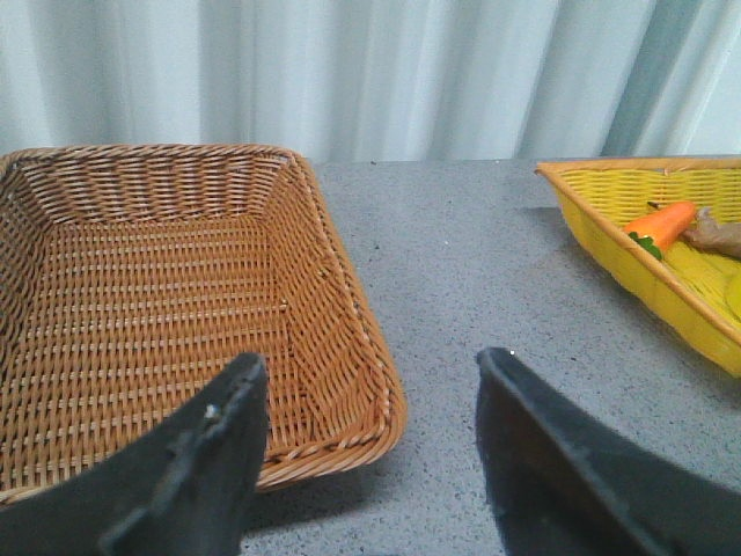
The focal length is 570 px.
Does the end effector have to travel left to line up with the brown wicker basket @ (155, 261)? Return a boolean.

true

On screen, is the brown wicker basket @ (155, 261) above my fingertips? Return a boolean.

True.

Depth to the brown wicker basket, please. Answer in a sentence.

I'd say 438 millimeters.

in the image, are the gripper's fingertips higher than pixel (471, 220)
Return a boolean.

False.

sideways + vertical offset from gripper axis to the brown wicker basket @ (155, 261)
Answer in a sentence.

Shift 160 millimeters left and 86 millimeters down.

